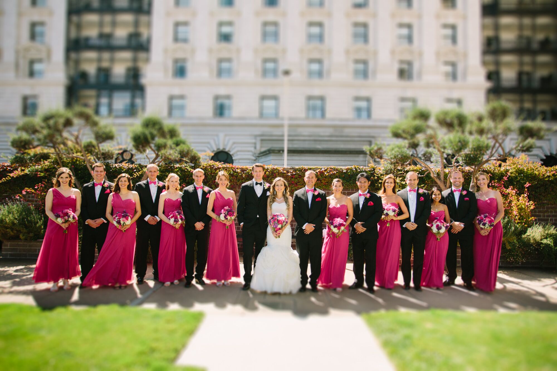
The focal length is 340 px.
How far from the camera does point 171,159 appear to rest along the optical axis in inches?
533

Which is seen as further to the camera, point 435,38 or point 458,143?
point 435,38

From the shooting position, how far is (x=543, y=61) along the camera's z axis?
111ft

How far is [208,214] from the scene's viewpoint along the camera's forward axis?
7082 millimetres

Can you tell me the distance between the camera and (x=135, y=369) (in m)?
3.53

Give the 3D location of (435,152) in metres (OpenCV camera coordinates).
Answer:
(7.23, -1.54, 15.52)

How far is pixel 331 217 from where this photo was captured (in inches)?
274

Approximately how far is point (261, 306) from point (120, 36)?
119 feet

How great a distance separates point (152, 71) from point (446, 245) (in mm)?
28469

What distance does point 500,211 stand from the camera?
7.00 metres

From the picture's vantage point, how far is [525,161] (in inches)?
439

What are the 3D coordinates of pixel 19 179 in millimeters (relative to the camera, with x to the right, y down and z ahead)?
(-8060, -174, 10523)

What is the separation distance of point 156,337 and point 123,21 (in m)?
37.4

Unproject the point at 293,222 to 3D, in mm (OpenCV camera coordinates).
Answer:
(459, 1130, 10219)

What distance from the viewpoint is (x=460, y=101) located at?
94.7 feet

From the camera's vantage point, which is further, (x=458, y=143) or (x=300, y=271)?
(x=458, y=143)

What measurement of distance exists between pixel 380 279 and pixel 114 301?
5.08 metres

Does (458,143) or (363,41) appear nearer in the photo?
(458,143)

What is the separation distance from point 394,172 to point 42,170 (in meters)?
10.9

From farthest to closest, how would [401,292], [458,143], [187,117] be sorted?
[187,117] → [458,143] → [401,292]

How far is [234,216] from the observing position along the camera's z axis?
7078mm

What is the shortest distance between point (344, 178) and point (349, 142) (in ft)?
57.1

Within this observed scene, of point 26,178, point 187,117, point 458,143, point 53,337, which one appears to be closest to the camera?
point 53,337
